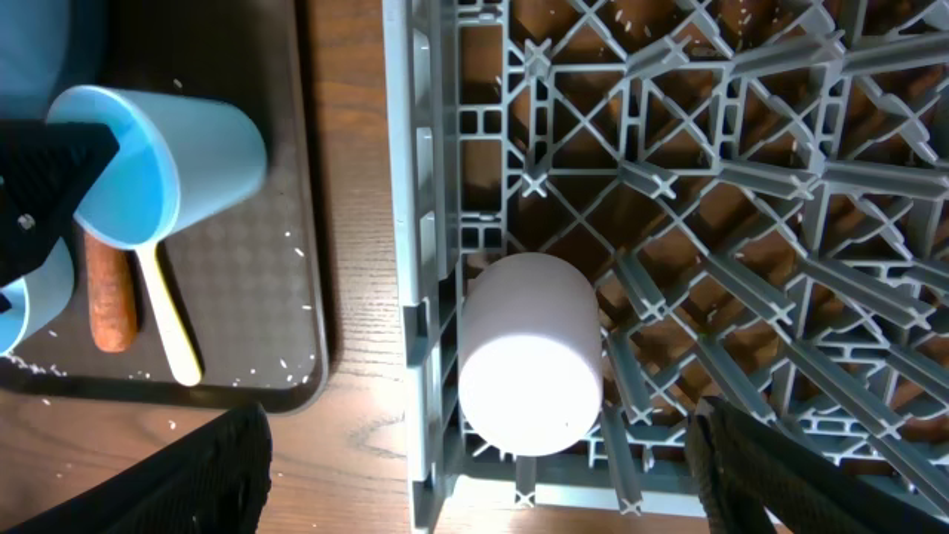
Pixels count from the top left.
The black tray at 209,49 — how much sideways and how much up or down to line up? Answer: Move 16.1 cm to the left and 7.0 cm up to align with the black tray at 209,49.
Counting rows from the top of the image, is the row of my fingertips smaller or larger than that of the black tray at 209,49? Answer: The row number is larger for the fingertips.
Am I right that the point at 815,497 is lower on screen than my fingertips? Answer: Yes.
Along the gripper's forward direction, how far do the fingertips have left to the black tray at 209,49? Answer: The black tray at 209,49 is 24.7 cm ahead.
